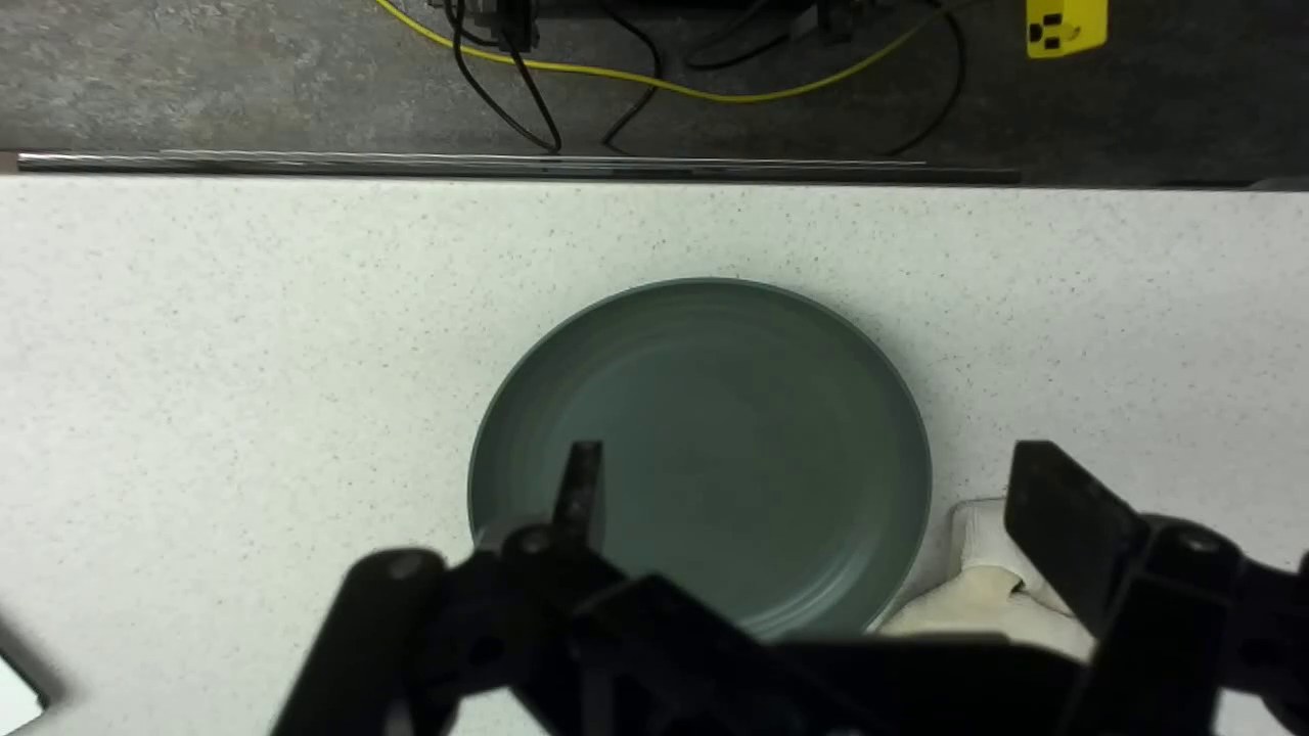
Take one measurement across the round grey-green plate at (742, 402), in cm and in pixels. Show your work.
Real size: about 24.4 cm
Edge pixels: (514, 369), (925, 519)
Size in the image = sqrt((925 - 514)^2 + (519 - 369)^2) = 438 px
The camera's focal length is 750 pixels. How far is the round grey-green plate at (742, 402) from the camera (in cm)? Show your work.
Distance from the camera = focal length * real size / size in the image = 750 * 24.4 / 438 = 41.8 cm
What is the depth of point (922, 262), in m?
0.40
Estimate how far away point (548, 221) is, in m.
0.40
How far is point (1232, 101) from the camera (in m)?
1.21
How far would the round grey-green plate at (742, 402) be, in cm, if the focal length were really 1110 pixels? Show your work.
Distance from the camera = focal length * real size / size in the image = 1110 * 24.4 / 438 = 61.8 cm
